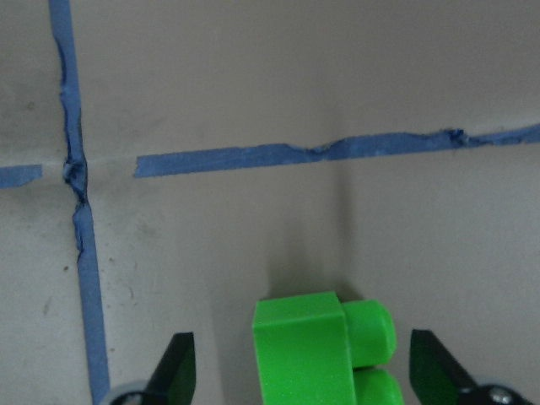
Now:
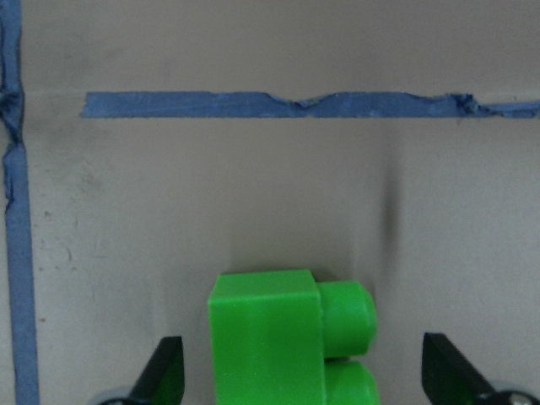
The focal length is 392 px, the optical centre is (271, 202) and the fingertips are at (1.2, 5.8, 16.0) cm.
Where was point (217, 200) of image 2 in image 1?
[251, 237]
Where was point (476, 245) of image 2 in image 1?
[479, 258]
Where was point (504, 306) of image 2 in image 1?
[509, 311]
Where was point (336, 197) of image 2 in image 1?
[352, 227]
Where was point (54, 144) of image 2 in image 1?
[113, 202]
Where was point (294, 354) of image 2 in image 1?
[326, 366]
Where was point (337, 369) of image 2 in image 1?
[364, 377]
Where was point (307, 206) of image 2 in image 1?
[328, 236]
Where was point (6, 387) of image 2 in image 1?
out of view
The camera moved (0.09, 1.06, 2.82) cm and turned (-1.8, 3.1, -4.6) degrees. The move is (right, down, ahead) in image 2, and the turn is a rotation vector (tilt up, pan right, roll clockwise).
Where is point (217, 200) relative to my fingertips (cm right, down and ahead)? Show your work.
Match in image 1: (251, 237)
Lens distortion: small
Without the rotation = (251, 237) rotated by (1.8, -3.1, 4.6) degrees = (227, 222)
Shift in y = 222 - 200 = 22 px
Pixels from centre = 222 - 202 = 20 px
Depth = (focal length * move down - pixels from centre * move ahead) / shift = (392 * 1.06 - 20 * 2.82) / 22 = (415.52 - 56.4) / 22 = 359.12 / 22 = 16.3 cm
Right of the camera = (x - centre x) * depth / focal length = (217 - 271) * 16.3 / 392 = -2.2 cm
Down from the camera = (y - centre y) * depth / focal length = (200 - 202) * 16.3 / 392 = -0.1 cm
Offset = (right, down, depth) - fingertips = (-2.2, -0.1, 16.3) - (1.2, 5.8, 16.0) = (-3.4, -5.9, 0.3) cm
Is that point where the fingertips would close? no
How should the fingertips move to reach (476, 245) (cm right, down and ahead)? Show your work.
Match in image 1: (479, 258)
Lens distortion: small
Without the rotation = (479, 258) rotated by (1.8, -3.1, 4.6) degrees = (447, 259)
Shift in x = 447 - 476 = -29 px
Pixels from centre = 447 - 271 = 176 px
Depth = (focal length * move right - pixels from centre * move ahead) / shift = (392 * 0.09 - 176 * 2.82) / (-29) = (35.28 - 496.32) / (-29) = -461.04 / (-29) = 15.9 cm
Right of the camera = (x - centre x) * depth / focal length = (476 - 271) * 15.9 / 392 = 8.3 cm
Down from the camera = (y - centre y) * depth / focal length = (245 - 202) * 15.9 / 392 = 1.7 cm
Offset = (right, down, depth) - fingertips = (8.3, 1.7, 15.9) - (1.2, 5.8, 16.0) = (7.1, -4.1, -0.1) cm
Is that point where the fingertips would close? no
